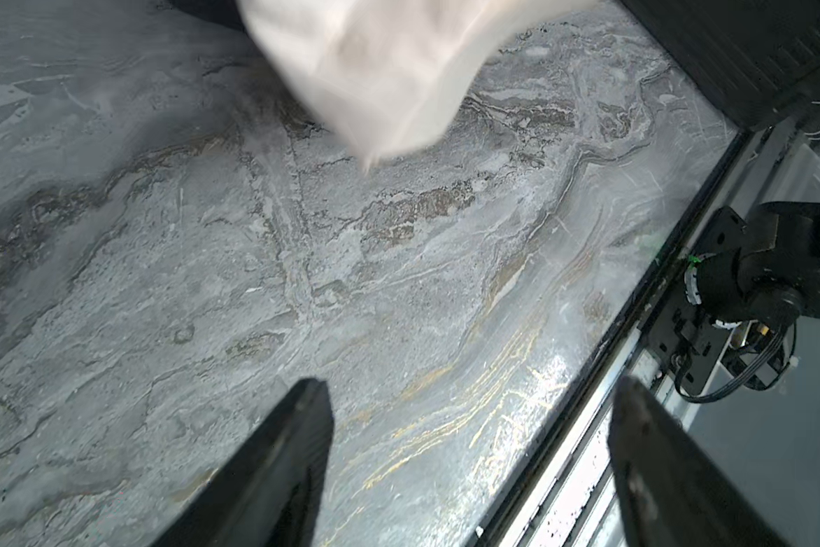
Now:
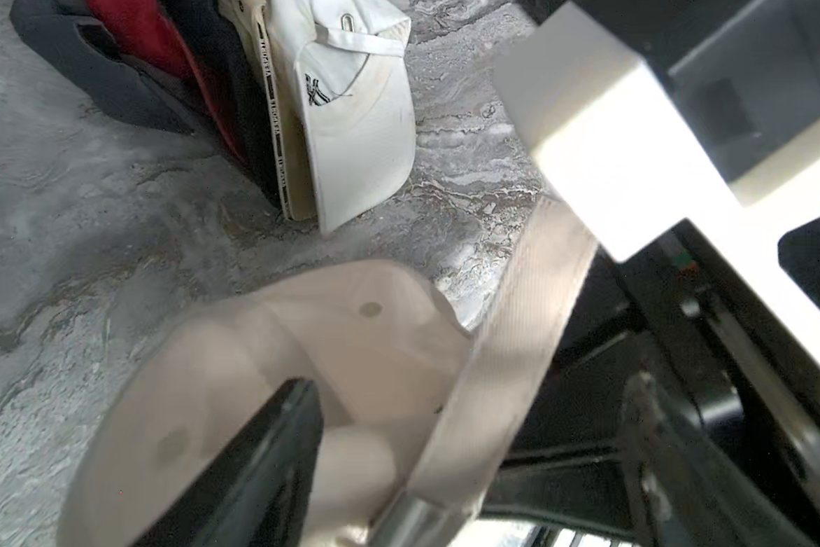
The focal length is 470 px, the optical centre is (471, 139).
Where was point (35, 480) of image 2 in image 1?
[125, 313]
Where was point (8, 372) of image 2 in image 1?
[99, 223]
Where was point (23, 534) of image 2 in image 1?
[117, 354]
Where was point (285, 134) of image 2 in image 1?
hidden
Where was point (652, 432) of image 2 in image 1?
on the gripper
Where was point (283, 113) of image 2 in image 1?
out of view
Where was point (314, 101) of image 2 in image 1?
out of view
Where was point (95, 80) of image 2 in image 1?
out of view
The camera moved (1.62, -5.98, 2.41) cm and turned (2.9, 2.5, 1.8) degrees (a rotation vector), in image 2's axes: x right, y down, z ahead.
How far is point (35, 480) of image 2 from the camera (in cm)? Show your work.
Same point in image 1: (125, 313)
Lens distortion: small, but non-square pixels can throw off triangulation
Estimated depth: about 29.7 cm
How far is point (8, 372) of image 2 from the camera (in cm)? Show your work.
Same point in image 1: (99, 223)
Lens distortion: small, but non-square pixels can throw off triangulation
Estimated depth: about 31.4 cm
